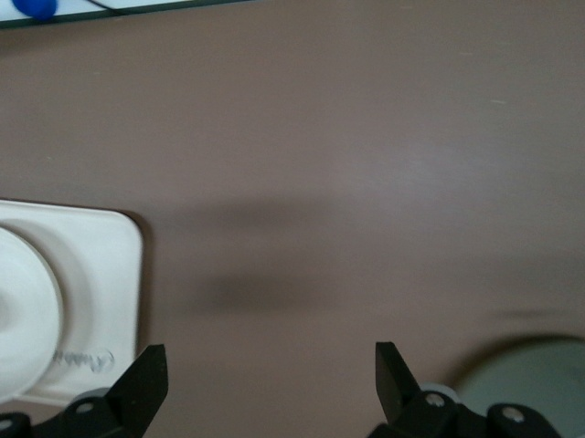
Distance from the fingertips to the plate at x=31, y=307: 37 centimetres.
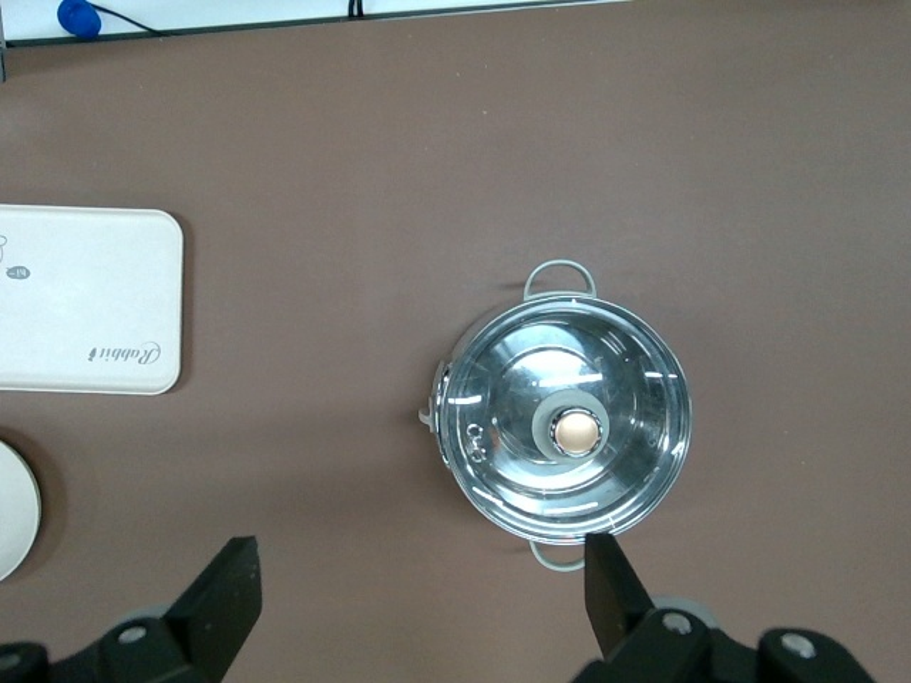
Distance from the fingertips to the pot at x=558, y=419: 32 centimetres.
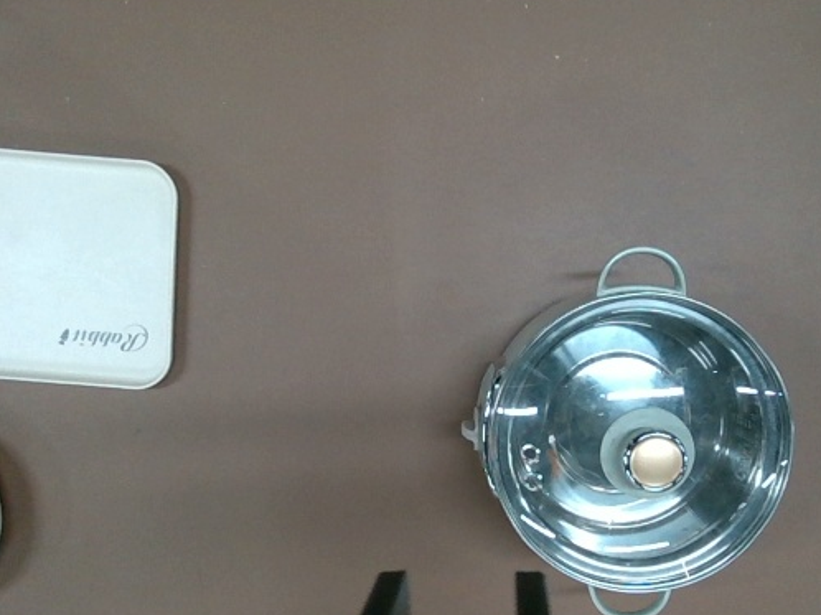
Distance from the fingertips to the pot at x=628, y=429: 31 centimetres.
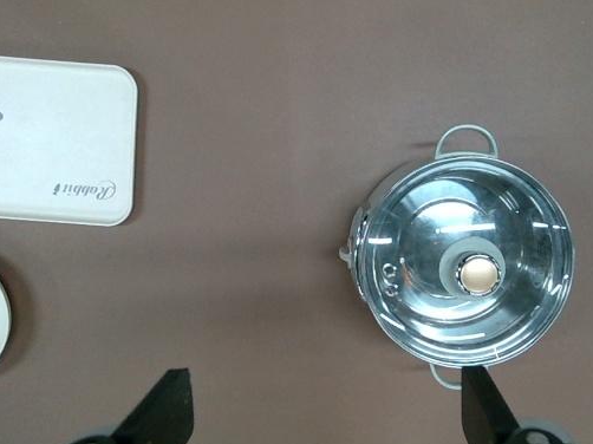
Distance from the fingertips to the pot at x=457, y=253: 32 centimetres.
